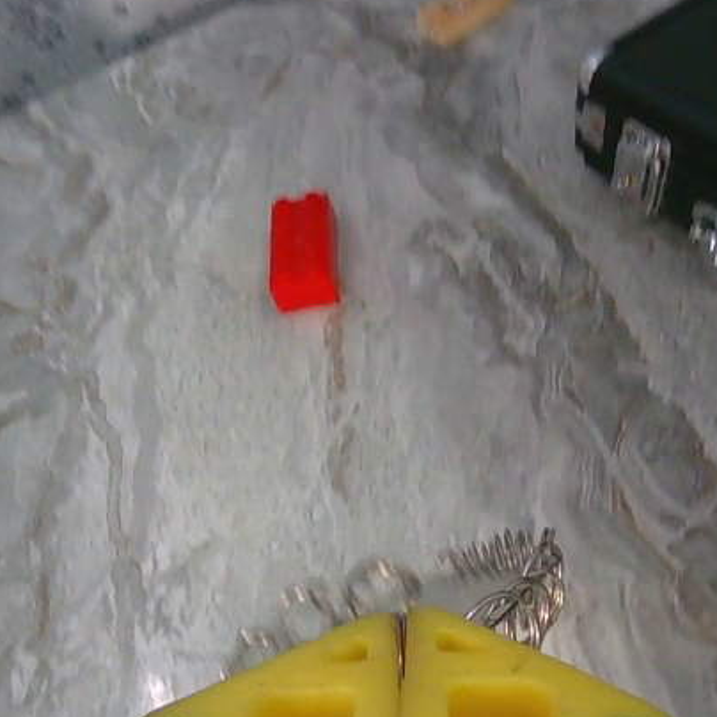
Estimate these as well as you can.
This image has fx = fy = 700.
With pixel x growing to the right, is the red block at (302, 265)'s x-coordinate larger or smaller than the gripper's in the camera image?
Smaller.
If the gripper moved a little to the left in this view, would it get closer to the red block at (302, 265)?
Yes.
